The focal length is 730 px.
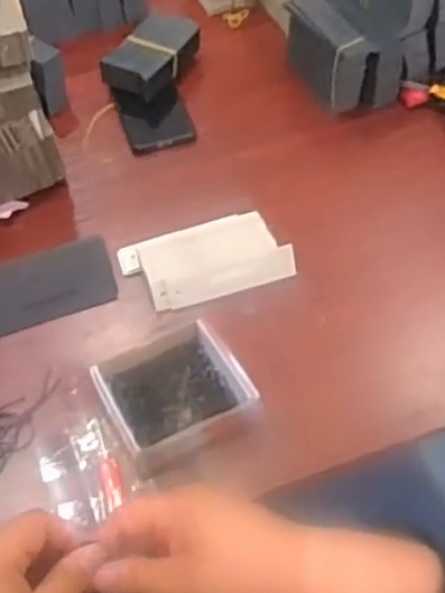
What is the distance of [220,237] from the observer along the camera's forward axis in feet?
2.29

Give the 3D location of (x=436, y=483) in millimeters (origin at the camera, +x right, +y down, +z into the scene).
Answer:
(378, 333, 1315)

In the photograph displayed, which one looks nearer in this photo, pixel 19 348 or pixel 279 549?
pixel 279 549

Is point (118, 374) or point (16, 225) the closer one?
point (118, 374)

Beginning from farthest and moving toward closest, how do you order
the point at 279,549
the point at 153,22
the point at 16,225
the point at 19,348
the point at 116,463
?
the point at 153,22 > the point at 16,225 > the point at 19,348 > the point at 116,463 > the point at 279,549

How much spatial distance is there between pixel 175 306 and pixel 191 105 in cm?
30.4

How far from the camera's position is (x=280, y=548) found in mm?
390

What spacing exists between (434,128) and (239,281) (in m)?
0.32

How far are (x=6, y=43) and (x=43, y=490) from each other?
41.1cm

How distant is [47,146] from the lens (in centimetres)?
75.7

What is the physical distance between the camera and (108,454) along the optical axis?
1.952ft

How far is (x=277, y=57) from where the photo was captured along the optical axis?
969 millimetres

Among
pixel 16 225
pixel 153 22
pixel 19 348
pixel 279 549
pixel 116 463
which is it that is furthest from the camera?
pixel 153 22

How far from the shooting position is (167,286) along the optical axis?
683 mm

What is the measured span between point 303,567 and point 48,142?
1.739 feet

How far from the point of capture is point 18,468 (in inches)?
23.36

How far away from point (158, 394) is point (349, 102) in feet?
1.38

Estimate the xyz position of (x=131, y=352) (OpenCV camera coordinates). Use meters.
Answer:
(-0.081, 0.050, 0.641)

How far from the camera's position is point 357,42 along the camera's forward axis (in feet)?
2.61

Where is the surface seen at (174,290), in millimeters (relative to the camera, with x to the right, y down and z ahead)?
(-46, -5, 684)

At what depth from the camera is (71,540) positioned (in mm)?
396

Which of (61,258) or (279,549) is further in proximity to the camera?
(61,258)

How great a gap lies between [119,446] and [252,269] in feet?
0.71
